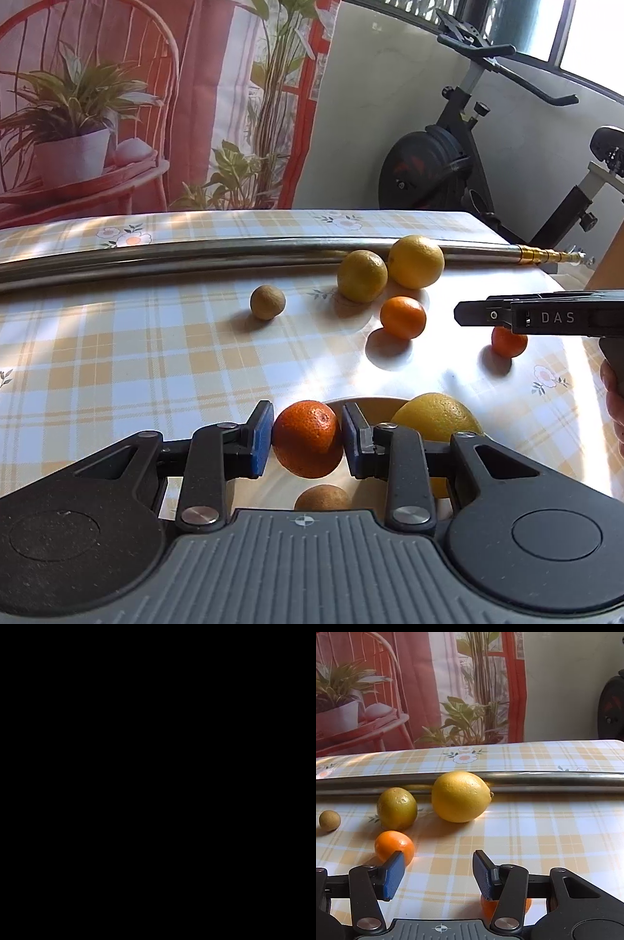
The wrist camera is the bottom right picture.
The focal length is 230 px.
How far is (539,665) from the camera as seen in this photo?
3.589 feet

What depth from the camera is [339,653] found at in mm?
497

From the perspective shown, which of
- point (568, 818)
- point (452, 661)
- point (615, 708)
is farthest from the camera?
point (615, 708)

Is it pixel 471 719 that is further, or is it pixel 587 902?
pixel 471 719

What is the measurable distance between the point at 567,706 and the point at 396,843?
129.0cm

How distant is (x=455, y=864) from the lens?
0.215 meters

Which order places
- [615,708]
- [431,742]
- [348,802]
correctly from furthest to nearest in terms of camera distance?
[615,708]
[431,742]
[348,802]

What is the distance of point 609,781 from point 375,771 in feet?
1.167

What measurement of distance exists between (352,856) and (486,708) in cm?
74.2

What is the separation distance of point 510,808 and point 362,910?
0.746 ft

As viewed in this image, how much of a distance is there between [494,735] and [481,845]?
29.04 inches

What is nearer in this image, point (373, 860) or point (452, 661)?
point (373, 860)

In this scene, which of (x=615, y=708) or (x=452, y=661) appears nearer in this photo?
(x=452, y=661)

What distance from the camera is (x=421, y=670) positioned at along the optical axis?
659 mm

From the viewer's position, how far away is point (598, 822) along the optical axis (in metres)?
0.239

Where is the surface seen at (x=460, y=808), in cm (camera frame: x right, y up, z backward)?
(-0.9, -2.2, -23.4)

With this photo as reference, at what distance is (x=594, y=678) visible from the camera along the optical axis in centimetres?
109.5

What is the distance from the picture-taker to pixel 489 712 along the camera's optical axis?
0.854 m

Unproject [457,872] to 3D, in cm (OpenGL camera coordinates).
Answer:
(-1.1, -8.0, -20.7)

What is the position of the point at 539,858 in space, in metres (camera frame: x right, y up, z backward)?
(0.069, -0.068, -0.212)

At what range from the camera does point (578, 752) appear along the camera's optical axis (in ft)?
1.228

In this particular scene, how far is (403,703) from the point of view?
685 mm

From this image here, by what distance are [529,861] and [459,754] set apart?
9.19 inches
